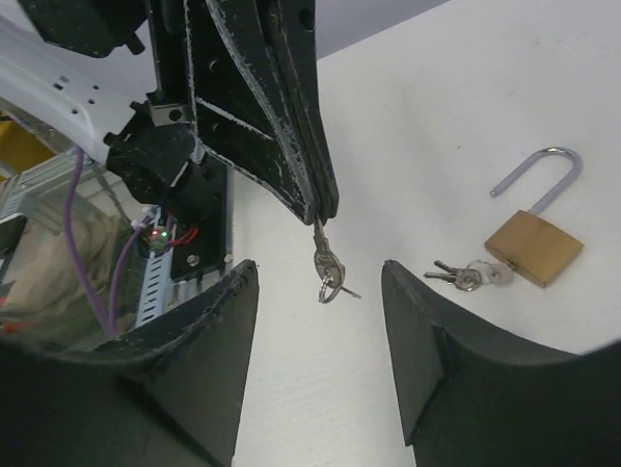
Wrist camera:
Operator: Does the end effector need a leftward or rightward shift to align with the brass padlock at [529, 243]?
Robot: Relative to my fingers, the brass padlock at [529, 243] is on my right.
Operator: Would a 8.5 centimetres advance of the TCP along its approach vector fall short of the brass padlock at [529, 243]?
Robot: Yep
